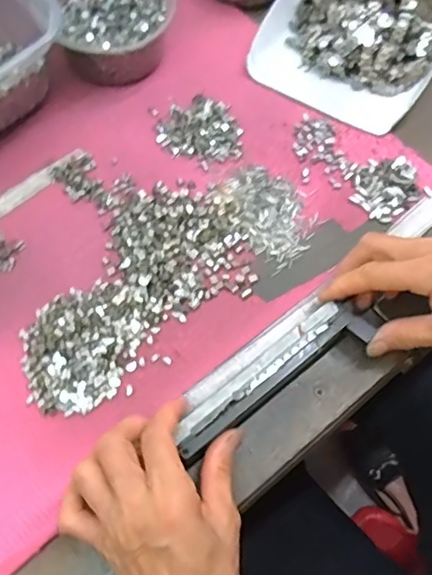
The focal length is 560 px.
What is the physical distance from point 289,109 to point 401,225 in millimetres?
145

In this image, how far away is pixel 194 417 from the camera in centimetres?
35.5

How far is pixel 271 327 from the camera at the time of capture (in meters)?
0.402

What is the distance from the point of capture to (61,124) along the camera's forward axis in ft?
1.603

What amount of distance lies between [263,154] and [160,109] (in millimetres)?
100

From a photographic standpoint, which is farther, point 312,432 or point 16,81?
point 16,81

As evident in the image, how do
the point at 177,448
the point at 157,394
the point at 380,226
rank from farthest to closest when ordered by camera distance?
the point at 380,226
the point at 157,394
the point at 177,448

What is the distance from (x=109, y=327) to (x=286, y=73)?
0.281 m

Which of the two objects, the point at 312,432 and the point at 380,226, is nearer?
the point at 312,432

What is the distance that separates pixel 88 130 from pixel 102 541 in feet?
1.067

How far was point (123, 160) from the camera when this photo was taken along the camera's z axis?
0.466 m

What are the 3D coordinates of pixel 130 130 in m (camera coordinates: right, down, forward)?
(-0.072, -0.134, 0.481)

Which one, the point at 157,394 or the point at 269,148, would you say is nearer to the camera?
the point at 157,394

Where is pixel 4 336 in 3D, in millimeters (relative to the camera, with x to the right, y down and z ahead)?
(-150, 35, 404)

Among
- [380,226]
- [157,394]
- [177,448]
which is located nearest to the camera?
[177,448]

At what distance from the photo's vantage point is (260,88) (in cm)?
49.7

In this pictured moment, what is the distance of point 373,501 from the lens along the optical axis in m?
0.992

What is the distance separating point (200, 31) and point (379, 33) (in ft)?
0.532

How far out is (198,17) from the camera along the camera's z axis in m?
0.532

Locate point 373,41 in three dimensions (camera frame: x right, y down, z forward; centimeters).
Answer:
(13.6, -21.3, 48.4)

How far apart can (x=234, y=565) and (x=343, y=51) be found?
1.378 ft

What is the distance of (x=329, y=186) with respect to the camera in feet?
1.470

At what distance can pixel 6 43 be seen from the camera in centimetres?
51.8
